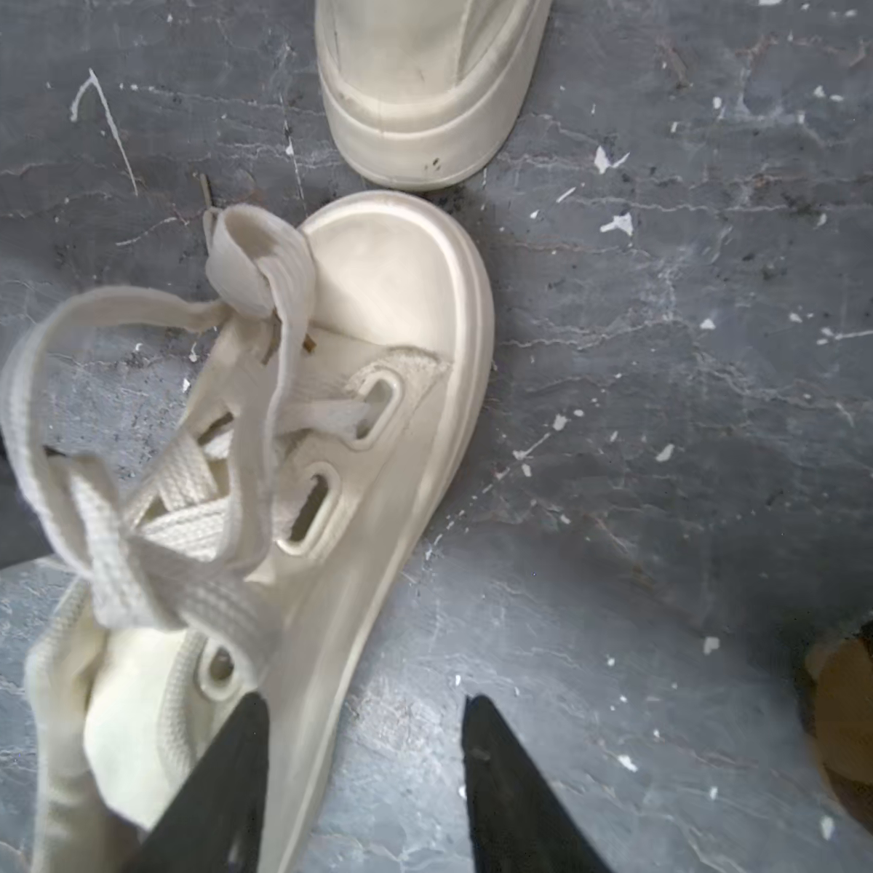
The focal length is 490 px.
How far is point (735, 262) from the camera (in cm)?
17.3
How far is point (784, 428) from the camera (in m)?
0.167
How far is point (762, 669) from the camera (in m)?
0.163
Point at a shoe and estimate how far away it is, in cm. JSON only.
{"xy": [423, 65], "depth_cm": 14.8}
